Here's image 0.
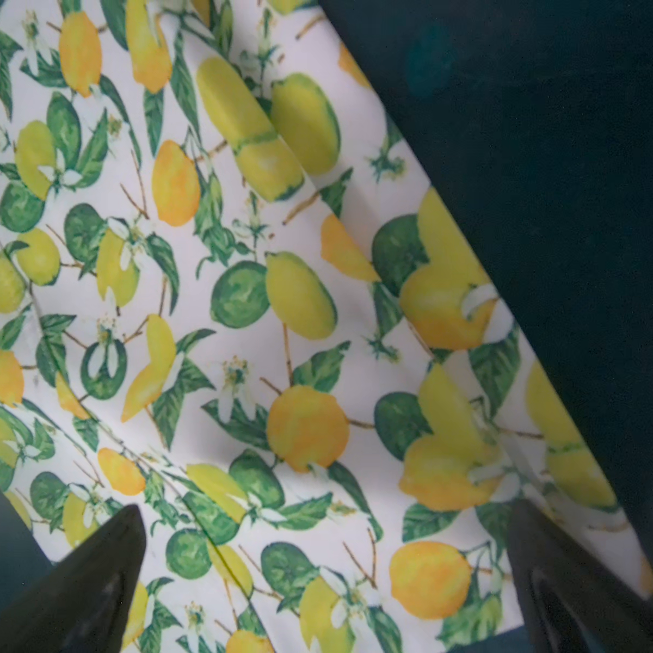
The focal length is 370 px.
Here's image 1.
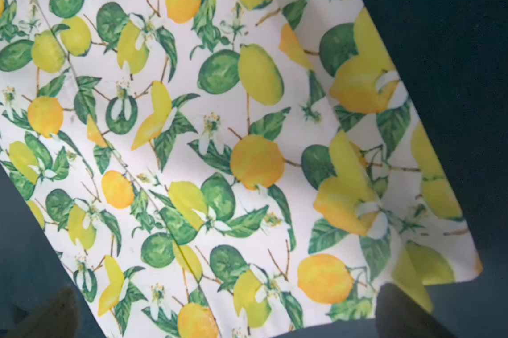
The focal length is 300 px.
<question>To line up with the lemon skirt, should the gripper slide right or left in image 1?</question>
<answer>left</answer>
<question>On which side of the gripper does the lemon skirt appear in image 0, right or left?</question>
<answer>left</answer>
